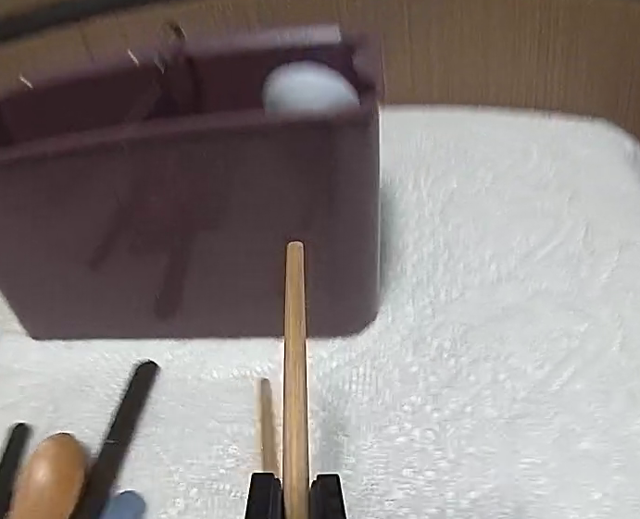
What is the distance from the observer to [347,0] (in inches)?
14.88

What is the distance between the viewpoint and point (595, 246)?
0.27 metres

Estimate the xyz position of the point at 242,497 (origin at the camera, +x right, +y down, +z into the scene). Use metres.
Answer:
(-0.027, 0.083, 0.186)

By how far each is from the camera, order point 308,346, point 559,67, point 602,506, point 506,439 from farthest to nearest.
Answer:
1. point 559,67
2. point 308,346
3. point 506,439
4. point 602,506

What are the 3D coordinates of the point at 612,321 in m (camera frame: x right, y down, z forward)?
(0.131, 0.024, 0.231)

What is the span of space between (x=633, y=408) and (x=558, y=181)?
0.16m

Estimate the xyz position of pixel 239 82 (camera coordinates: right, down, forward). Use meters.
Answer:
(-0.036, -0.082, 0.251)

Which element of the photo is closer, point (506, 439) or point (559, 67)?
point (506, 439)

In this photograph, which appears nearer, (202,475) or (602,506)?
(602,506)

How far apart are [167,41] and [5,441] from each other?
12.61 inches

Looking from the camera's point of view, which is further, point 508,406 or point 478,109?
point 478,109

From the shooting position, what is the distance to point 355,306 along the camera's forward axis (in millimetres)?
235

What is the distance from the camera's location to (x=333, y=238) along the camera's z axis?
213mm

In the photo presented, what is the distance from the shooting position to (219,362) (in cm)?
23.7

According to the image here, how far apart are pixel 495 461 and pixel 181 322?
0.14 meters

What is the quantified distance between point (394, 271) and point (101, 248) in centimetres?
13.3

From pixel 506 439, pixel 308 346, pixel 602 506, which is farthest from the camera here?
pixel 308 346

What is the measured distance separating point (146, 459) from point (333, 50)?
186mm

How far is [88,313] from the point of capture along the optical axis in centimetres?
24.6

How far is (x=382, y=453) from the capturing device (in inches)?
7.66

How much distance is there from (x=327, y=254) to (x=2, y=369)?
0.550ft

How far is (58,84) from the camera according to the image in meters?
0.25

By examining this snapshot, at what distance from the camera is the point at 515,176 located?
12.88 inches
